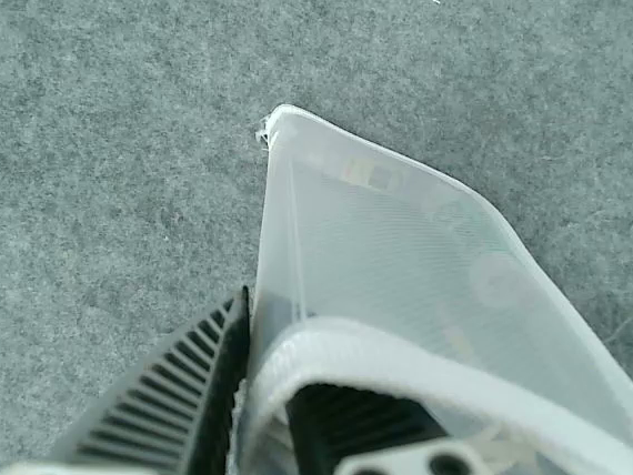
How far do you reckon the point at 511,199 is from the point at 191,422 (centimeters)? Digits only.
26.7

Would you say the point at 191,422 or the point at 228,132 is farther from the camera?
point at 228,132

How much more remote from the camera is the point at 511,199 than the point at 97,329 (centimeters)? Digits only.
4.4

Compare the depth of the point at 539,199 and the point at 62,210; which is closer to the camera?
point at 62,210

